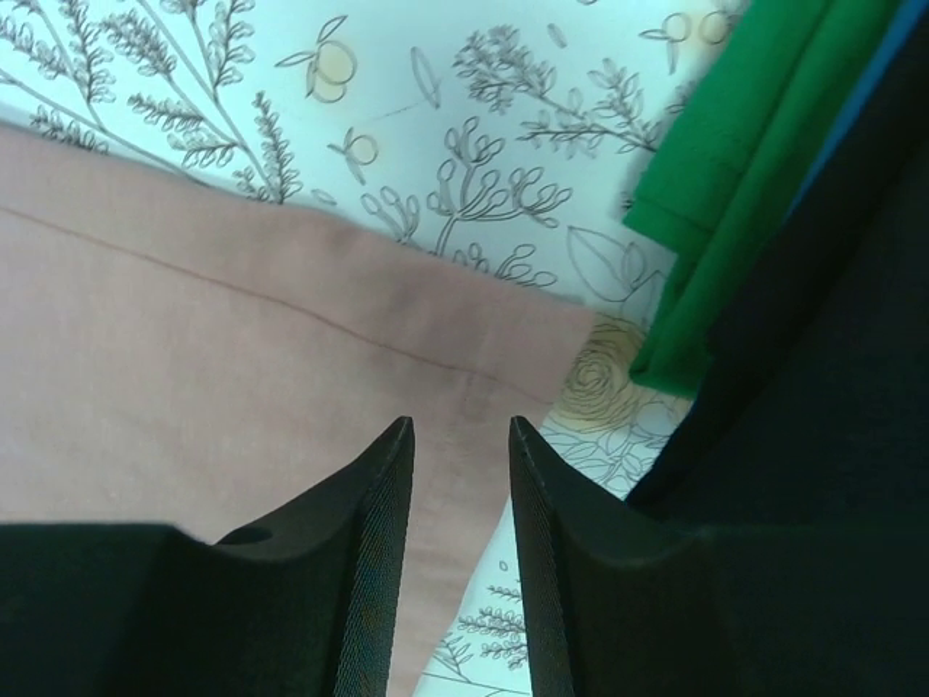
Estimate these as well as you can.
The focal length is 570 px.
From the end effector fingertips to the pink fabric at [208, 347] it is 77 millimeters.
